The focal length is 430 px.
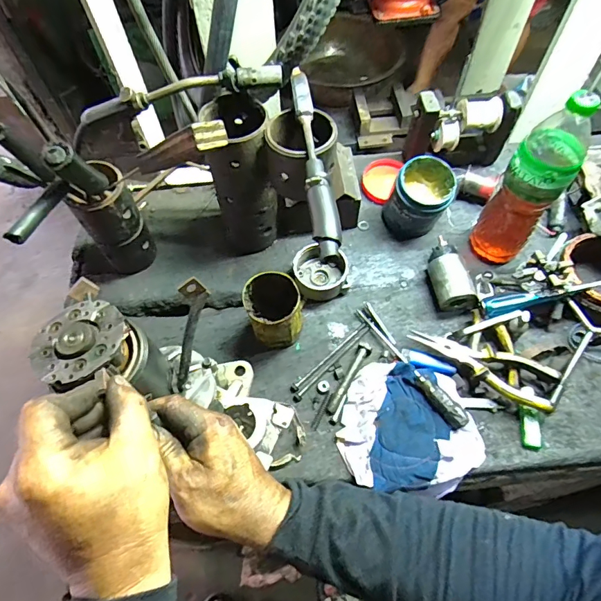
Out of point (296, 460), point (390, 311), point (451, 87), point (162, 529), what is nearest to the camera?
point (162, 529)

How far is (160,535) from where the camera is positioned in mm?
258

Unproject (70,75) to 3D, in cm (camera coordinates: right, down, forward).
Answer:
(-87.5, -85.9, 162.6)

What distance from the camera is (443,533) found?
1.051 ft

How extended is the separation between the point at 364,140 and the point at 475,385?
0.605 metres

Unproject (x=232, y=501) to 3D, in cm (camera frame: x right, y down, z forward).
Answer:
(-5.1, 15.2, 32.2)

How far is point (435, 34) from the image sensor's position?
1.431 meters

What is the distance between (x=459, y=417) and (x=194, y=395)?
34.6cm

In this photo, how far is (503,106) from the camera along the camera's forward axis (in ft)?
2.076

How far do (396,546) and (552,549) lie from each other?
110 millimetres

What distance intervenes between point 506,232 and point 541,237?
0.359ft

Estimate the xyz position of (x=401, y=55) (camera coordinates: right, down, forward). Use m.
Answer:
(0.368, -0.894, 1.558)

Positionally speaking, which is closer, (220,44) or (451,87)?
(220,44)

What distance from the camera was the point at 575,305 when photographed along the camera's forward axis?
1.949ft

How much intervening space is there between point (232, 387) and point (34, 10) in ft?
5.569

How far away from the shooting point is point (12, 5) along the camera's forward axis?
1362 mm

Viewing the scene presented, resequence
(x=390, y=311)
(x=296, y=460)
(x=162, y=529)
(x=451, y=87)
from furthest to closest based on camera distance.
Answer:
(x=451, y=87), (x=390, y=311), (x=296, y=460), (x=162, y=529)

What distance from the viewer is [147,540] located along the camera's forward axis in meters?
0.251

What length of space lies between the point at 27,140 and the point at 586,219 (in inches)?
71.61

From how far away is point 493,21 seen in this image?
0.909 meters

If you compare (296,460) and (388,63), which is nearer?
(296,460)

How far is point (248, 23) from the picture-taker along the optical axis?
2.191ft
